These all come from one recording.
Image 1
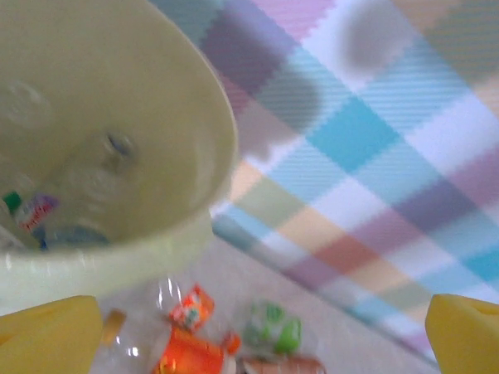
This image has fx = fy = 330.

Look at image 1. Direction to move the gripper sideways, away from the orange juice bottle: right.
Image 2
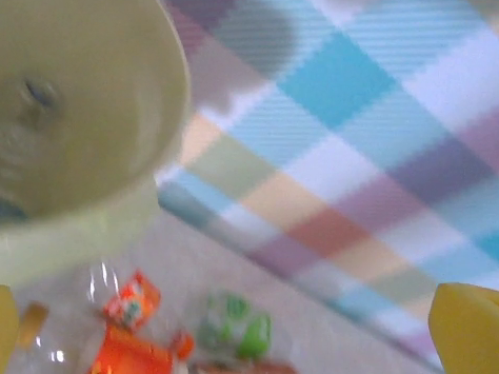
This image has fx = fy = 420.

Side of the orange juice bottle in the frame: left.
